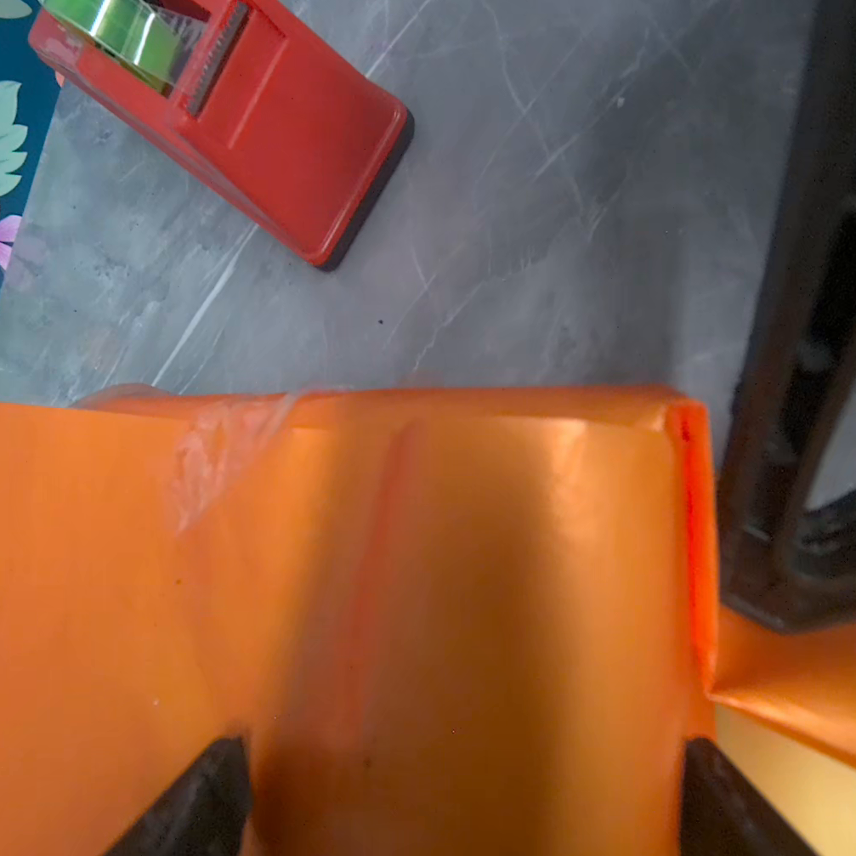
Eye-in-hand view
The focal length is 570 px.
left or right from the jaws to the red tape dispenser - Left
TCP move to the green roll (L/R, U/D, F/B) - Left: 0.124 meters; up: 0.128 meters; forward: 0.176 meters
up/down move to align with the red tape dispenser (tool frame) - Up: 0.102 meters
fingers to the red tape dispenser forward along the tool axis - 0.137 meters
